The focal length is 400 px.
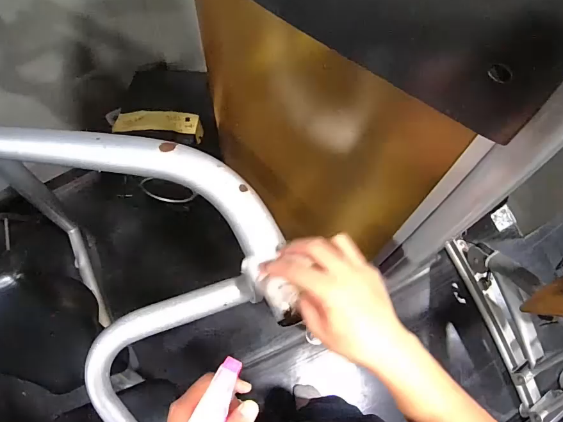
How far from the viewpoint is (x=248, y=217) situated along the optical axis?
44.7 centimetres

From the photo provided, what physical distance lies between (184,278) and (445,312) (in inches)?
43.26

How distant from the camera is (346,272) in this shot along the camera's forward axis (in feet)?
1.168

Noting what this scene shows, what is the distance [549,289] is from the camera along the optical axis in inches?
30.00

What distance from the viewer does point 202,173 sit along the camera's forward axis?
1.498 feet

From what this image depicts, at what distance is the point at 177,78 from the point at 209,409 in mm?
1212

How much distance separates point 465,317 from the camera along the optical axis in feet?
4.840

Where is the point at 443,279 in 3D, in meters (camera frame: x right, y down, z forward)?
(0.671, 0.269, 1.504)

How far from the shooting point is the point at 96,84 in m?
1.193

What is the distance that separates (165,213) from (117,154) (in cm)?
115.0

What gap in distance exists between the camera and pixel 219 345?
132.8cm

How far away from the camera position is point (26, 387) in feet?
4.021

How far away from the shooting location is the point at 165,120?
3.665 ft

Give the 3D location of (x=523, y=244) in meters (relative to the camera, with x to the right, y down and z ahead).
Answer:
(1.171, 0.138, 1.629)

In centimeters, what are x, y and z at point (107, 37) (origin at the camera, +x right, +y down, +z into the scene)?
(-53.0, -55.8, 106.4)
